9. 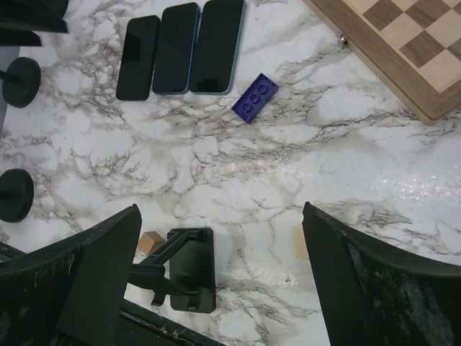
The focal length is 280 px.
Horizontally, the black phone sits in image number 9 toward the left.
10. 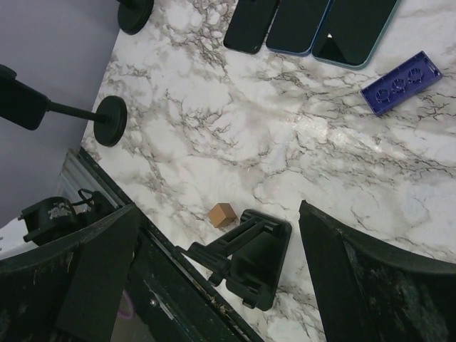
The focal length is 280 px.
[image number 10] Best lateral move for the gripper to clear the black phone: left.
